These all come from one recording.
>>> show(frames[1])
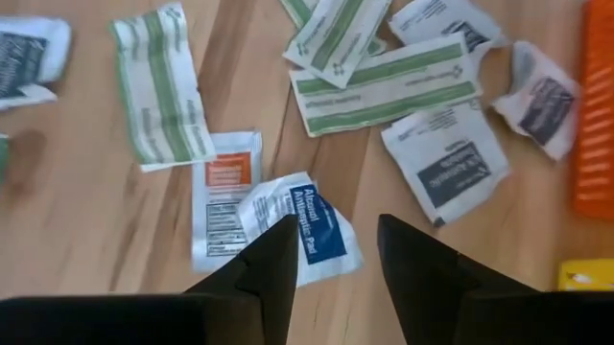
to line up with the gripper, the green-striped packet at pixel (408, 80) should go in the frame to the left.
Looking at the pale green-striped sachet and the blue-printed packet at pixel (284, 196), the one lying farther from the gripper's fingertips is the pale green-striped sachet.
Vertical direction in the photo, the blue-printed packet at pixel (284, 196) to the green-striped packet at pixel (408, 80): up.
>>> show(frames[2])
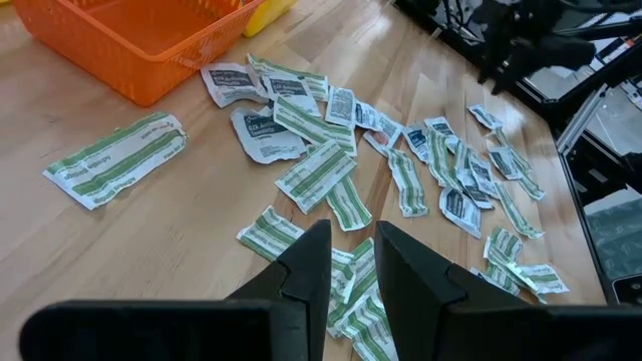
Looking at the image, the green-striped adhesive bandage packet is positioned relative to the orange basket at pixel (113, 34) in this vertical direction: down.
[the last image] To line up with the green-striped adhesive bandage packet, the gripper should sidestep left.
